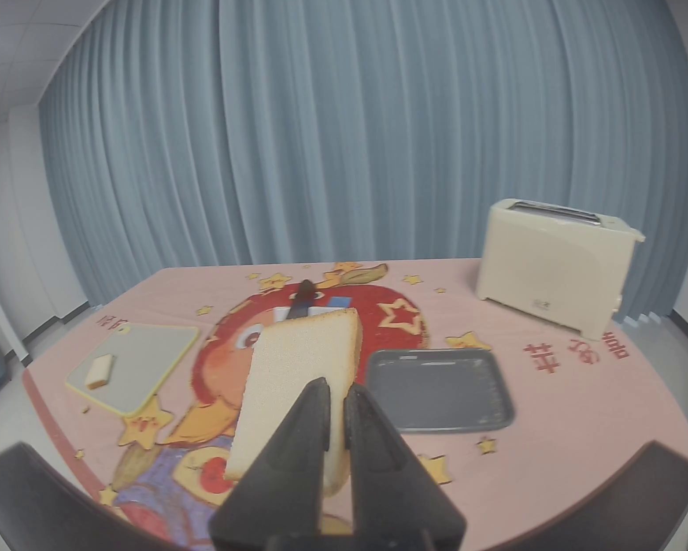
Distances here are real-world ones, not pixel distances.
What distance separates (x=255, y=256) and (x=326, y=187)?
51.9 cm

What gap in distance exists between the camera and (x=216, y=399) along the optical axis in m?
0.243

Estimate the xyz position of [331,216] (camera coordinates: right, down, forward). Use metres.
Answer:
(-0.055, -0.270, 1.030)

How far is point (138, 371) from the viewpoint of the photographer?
0.893ft

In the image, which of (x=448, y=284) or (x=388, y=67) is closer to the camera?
(x=448, y=284)

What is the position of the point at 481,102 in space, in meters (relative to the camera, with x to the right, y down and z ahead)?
(0.563, -0.693, 0.696)

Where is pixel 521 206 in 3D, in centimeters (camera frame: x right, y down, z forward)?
(29.1, -11.1, 30.9)

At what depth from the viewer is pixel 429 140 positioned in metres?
0.810

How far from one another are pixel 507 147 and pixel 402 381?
1022 millimetres

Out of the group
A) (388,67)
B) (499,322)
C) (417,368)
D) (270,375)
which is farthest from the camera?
(388,67)

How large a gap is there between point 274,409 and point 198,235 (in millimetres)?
1458

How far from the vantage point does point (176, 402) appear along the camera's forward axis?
234mm

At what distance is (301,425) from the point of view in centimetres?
6.4

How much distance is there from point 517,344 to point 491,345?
0.129 feet

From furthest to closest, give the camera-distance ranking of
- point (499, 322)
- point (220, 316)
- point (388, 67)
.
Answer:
point (388, 67), point (220, 316), point (499, 322)

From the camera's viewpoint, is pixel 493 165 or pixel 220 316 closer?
pixel 220 316

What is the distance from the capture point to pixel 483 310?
0.344 m

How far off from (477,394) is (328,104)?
3.445 ft

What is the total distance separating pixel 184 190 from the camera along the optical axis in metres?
1.107

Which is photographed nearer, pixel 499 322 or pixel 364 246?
pixel 499 322

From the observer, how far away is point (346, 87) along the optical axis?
76.1 cm

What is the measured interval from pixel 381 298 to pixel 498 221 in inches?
9.25

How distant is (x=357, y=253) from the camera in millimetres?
1098
